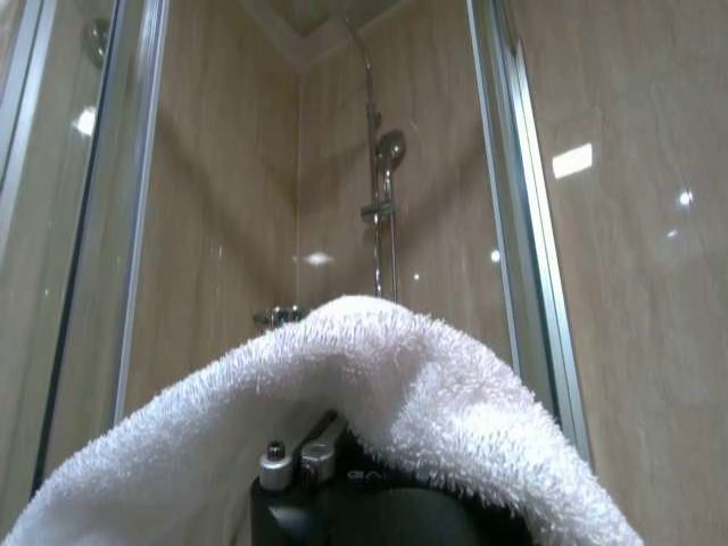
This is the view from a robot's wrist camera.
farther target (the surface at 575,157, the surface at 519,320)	the surface at 575,157
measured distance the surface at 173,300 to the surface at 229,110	0.540 m
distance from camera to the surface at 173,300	0.972 m
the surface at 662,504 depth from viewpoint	0.735 m
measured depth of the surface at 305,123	1.558 m
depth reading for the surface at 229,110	1.243 m
